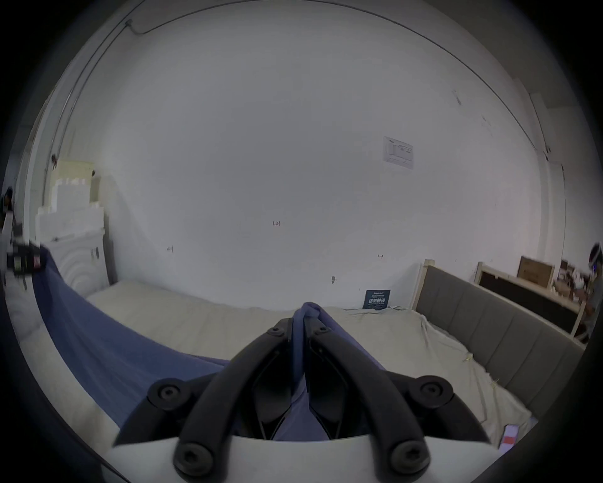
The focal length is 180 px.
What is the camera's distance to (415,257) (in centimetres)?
101.4

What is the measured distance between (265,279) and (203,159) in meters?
0.757

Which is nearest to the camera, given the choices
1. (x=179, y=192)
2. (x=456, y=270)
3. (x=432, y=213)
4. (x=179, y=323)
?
(x=179, y=323)

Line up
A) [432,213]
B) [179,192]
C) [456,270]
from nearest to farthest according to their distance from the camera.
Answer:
[179,192], [432,213], [456,270]

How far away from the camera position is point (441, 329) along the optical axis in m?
0.663

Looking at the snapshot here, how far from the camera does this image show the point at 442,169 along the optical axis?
930 mm

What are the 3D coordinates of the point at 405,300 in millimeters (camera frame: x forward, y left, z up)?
(1061, -720, -400)

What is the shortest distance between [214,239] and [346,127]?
95.9cm

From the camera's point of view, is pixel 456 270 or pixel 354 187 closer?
pixel 354 187

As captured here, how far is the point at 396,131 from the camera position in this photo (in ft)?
2.861

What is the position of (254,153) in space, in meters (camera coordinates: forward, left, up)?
(0.841, 0.245, 0.461)

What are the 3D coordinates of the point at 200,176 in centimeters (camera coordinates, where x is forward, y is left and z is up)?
(83.5, 55.4, 35.7)

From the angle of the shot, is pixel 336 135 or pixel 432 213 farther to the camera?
pixel 432 213

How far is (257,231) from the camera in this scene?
912 mm

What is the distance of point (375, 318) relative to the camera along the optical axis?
87.1 centimetres

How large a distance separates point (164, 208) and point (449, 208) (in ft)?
6.154

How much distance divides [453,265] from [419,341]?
2.716 feet

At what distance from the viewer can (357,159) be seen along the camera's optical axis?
34.94 inches

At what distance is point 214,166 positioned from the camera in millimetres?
833

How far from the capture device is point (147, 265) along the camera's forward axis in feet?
2.910

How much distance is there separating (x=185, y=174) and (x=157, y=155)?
11.06 inches

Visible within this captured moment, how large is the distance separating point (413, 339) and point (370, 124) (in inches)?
46.07

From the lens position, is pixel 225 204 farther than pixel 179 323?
Yes
